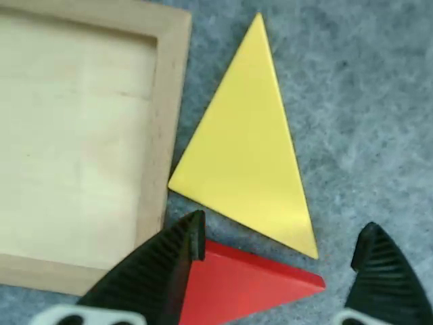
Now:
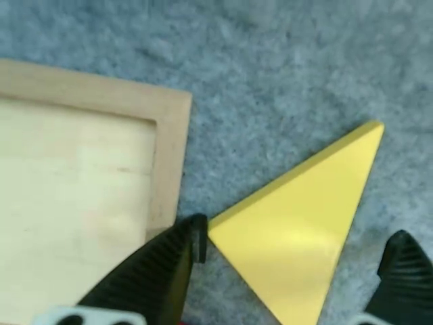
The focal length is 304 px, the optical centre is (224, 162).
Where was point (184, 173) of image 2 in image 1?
[182, 99]
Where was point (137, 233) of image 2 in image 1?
[137, 160]
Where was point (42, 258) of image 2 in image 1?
[44, 184]
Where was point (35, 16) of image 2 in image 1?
out of view
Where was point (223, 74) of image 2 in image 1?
out of view
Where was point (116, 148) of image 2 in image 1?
[118, 70]
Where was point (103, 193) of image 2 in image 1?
[104, 117]
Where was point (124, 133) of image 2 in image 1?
[125, 54]
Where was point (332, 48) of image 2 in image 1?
out of view
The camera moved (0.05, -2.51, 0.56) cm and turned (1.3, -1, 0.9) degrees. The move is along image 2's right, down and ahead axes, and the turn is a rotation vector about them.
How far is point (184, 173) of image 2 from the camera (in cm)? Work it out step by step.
Same point in image 1: (182, 99)
Lens distortion: small
With the camera's turn undone = (182, 99) rotated by (-1.3, 1, -0.9) degrees = (187, 107)
Disparity in y = 107 - 173 = -66 px
Pixels from centre = 107 - 162 = -55 px
Depth = (focal length * move down - pixels from centre * move ahead) / disparity = (304 * (-2.51) - (-55) * 0.56) / (-66) = (-763.04 - (-30.8)) / (-66) = -732.24 / (-66) = 11.1 cm
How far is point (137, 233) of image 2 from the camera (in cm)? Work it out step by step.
Same point in image 1: (137, 160)
Lens distortion: small
With the camera's turn undone = (137, 160) rotated by (-1.3, 1, -0.9) degrees = (143, 168)
Disparity in y = 168 - 233 = -65 px
Pixels from centre = 168 - 162 = 6 px
Depth = (focal length * move down - pixels from centre * move ahead) / disparity = (304 * (-2.51) - 6 * 0.56) / (-65) = (-763.04 - 3.36) / (-65) = -766.4 / (-65) = 11.8 cm
